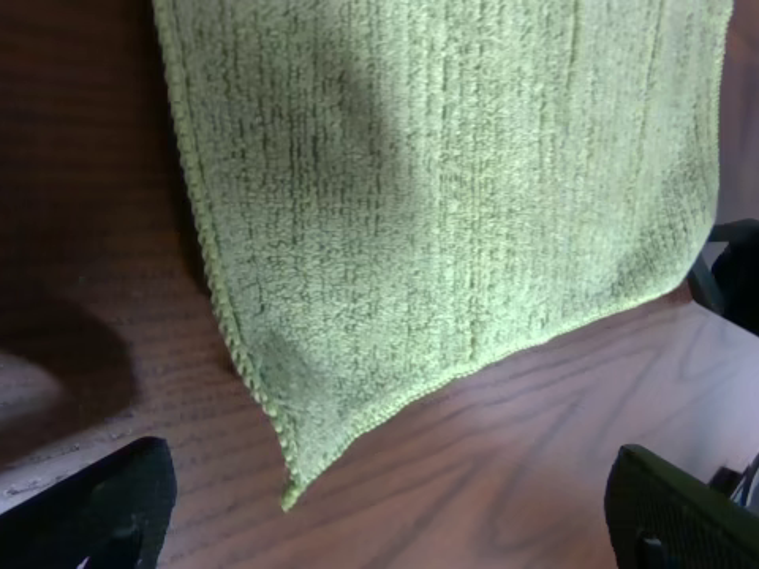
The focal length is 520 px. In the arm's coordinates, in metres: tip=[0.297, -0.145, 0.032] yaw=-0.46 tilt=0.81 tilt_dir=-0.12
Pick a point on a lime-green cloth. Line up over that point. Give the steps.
Lime-green cloth: at (448, 150)
Going straight down, the gripper lands at: (317, 429)
Offset right in the picture ≈ 0.063 m
Offset up in the picture ≈ 0.060 m
Picture right, in the arm's axes = (cos(yaw), sin(yaw)) = (cos(-0.46), sin(-0.46)) = (0.896, -0.444)
Picture up, in the arm's axes = (-sin(yaw), cos(yaw)) = (0.444, 0.896)
Move = offset right × picture right + offset up × picture up = 0.063 × (0.896, -0.444) + 0.060 × (0.444, 0.896) = (0.083, 0.026) m
Goal = tip + move = (0.297, -0.145) + (0.083, 0.026) = (0.380, -0.119) m
Distance to move = √(0.083² + 0.026²) = 0.087 m
Lined up before moving (within 0.02 m)? 0.087 ≥ 0.02, so no
